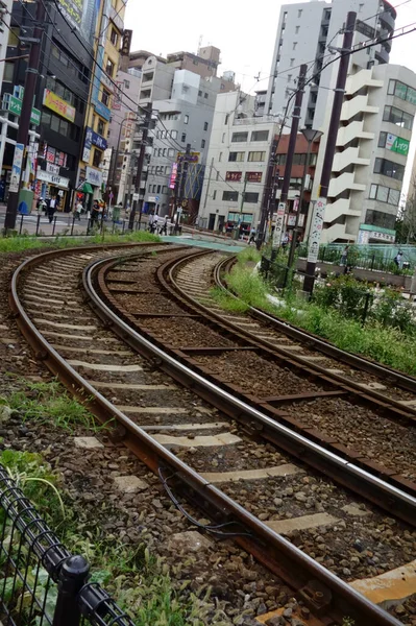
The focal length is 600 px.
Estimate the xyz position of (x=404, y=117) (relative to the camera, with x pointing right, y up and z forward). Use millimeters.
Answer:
(19609, 19557, 60062)

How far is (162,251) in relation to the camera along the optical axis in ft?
91.9

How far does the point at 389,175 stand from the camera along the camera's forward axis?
60375 millimetres

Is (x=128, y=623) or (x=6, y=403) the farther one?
(x=6, y=403)

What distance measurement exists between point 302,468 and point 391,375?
15.6ft

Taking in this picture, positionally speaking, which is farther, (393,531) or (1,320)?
(1,320)

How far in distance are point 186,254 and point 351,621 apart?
85.5 ft

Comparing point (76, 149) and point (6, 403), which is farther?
point (76, 149)

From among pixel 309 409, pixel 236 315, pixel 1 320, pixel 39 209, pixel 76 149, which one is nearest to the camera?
pixel 309 409

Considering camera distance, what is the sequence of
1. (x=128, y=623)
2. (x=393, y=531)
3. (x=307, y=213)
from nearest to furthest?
(x=128, y=623) → (x=393, y=531) → (x=307, y=213)

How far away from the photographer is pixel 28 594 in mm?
2627

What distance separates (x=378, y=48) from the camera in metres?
72.0

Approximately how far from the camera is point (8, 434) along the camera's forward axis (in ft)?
15.5

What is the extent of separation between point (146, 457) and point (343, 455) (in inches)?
67.9

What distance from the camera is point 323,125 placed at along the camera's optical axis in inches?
2803

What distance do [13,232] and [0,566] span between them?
63.2 feet

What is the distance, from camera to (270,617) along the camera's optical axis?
3.02 m

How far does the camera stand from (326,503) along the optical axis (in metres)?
4.43

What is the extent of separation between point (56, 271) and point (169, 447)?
1085 cm

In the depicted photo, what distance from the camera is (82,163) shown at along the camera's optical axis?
57250 mm

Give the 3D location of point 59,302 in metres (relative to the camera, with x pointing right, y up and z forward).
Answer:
(-2.72, 0.20, 11.02)

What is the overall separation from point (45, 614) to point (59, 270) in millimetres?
13566

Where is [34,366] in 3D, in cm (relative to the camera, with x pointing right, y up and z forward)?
(-195, -61, 677)
